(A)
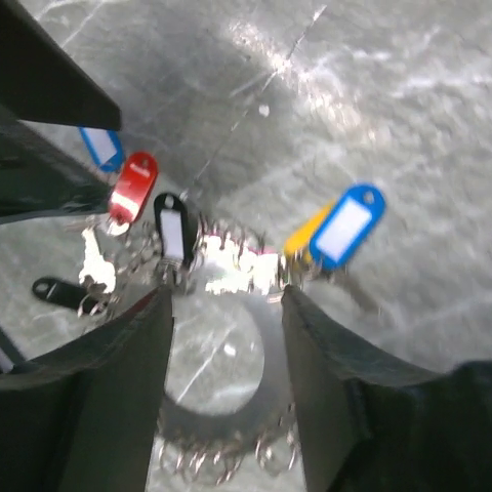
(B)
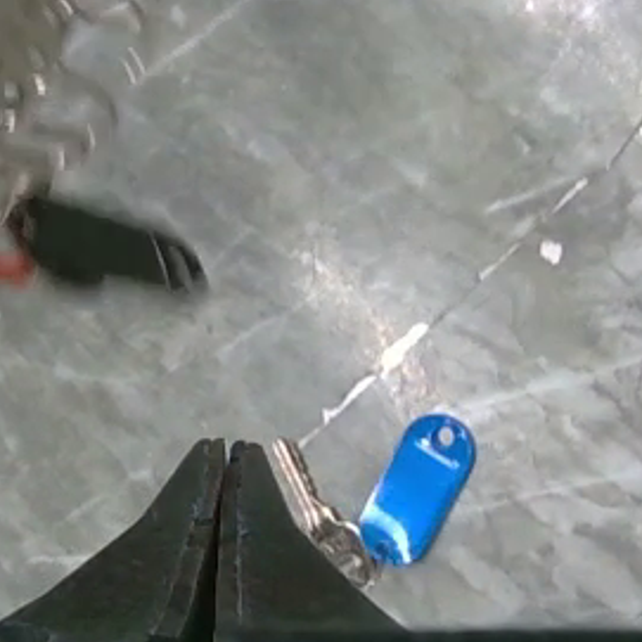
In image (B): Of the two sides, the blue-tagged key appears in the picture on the right.
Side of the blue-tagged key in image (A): right.
